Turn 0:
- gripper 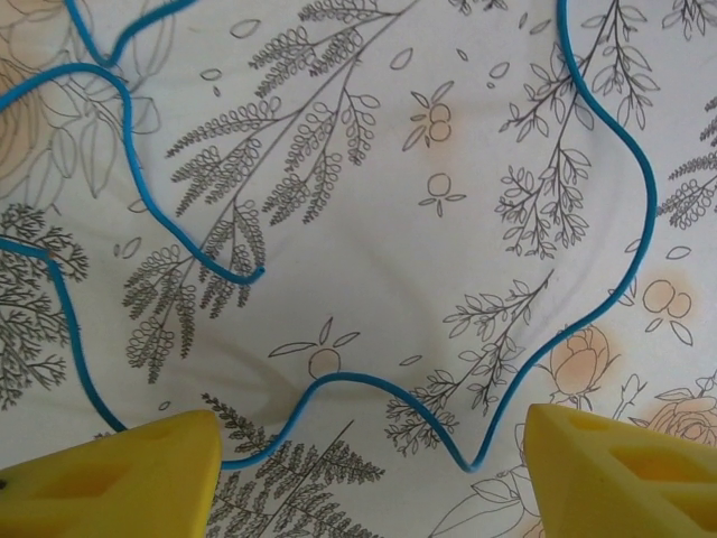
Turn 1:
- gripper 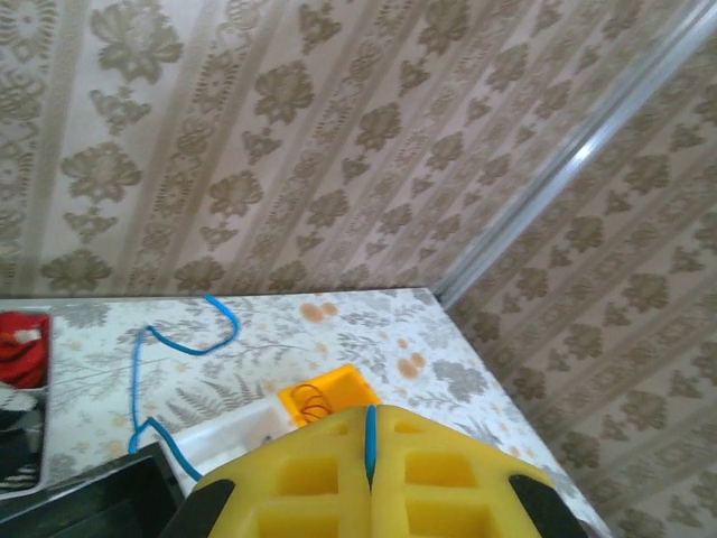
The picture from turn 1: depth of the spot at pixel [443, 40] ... 19.4 inches.
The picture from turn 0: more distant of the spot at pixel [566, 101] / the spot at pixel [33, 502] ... The spot at pixel [566, 101].
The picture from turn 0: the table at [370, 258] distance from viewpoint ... 4.2 inches.
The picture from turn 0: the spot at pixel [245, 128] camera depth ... 4.0 inches.
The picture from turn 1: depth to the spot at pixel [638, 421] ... 28.1 inches.
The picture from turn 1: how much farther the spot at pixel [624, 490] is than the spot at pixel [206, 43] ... 13.8 inches.
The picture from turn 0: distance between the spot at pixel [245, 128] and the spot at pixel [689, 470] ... 4.2 inches.
